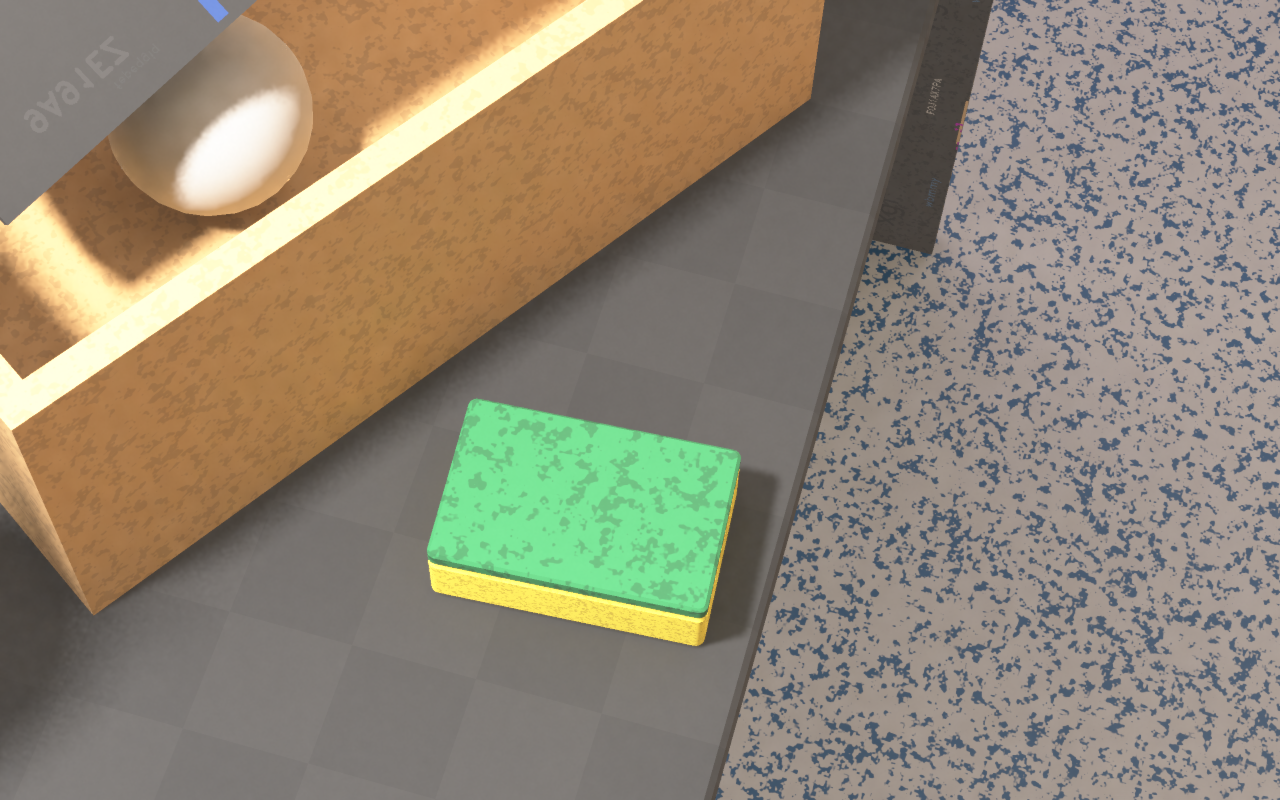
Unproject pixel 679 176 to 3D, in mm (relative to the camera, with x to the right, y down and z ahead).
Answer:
(13, -75, 799)

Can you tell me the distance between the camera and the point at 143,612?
0.730 meters

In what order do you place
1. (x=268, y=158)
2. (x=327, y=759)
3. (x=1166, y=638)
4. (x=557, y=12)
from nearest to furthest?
1. (x=327, y=759)
2. (x=268, y=158)
3. (x=557, y=12)
4. (x=1166, y=638)

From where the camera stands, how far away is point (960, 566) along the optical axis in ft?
5.705

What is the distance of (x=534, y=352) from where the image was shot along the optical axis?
77.7 cm

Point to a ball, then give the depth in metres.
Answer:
(221, 126), 0.745 metres

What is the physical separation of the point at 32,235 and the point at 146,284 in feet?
0.143

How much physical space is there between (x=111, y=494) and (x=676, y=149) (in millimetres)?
220

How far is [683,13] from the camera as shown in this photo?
2.360 ft

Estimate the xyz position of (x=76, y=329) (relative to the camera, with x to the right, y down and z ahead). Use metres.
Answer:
(-0.183, -0.023, 0.774)

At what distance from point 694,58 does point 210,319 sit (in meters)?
0.183

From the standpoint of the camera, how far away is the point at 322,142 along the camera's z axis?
81.1cm

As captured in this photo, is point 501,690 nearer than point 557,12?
Yes

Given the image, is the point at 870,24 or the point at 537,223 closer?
the point at 537,223

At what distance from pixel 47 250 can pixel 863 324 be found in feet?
3.643

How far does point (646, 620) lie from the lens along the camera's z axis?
717mm

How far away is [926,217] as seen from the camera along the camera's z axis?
1.827 metres

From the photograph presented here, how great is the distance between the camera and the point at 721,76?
2.518ft
